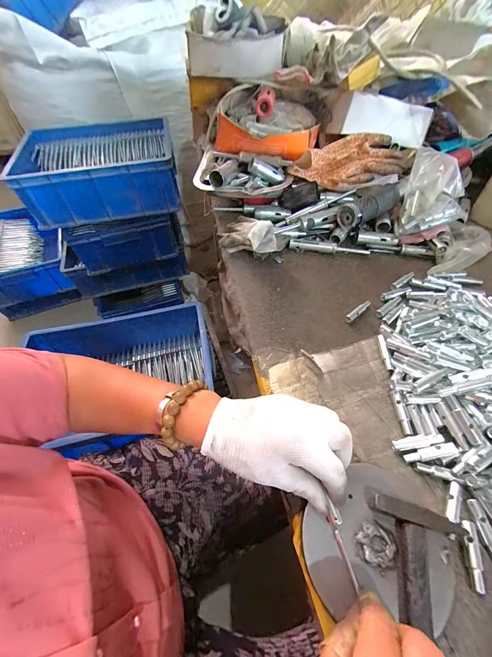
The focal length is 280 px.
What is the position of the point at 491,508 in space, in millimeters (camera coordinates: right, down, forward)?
(230, 168, 258)

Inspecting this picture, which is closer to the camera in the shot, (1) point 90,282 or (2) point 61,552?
(2) point 61,552

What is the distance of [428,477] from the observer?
0.29 meters

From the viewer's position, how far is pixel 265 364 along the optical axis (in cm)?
35.6

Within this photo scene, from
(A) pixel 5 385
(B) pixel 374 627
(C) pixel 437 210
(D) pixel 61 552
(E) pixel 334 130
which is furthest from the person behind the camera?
(E) pixel 334 130

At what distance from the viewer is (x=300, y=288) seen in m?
0.45

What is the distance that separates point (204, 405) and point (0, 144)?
2180 millimetres

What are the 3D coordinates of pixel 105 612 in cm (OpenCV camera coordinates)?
(-11.7, 23.7, 23.0)

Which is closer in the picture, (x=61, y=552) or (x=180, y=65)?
(x=61, y=552)

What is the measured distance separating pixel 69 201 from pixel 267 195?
0.54 m

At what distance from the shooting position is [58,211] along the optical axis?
729 mm

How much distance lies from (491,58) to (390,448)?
24.76 inches

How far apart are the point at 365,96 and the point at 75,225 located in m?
0.74

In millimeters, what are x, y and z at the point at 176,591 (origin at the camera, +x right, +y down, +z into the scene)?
(-82, 311, 326)

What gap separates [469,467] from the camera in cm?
26.7

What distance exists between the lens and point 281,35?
496 mm

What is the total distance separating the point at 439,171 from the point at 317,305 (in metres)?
0.30

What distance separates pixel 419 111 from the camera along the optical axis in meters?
0.49

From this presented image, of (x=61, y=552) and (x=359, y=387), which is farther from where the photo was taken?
(x=359, y=387)

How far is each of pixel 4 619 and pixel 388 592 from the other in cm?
27.5

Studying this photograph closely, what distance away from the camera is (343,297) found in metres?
0.43

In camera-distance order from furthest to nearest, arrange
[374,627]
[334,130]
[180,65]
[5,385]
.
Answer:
[180,65] → [334,130] → [5,385] → [374,627]

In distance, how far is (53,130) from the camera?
806 mm
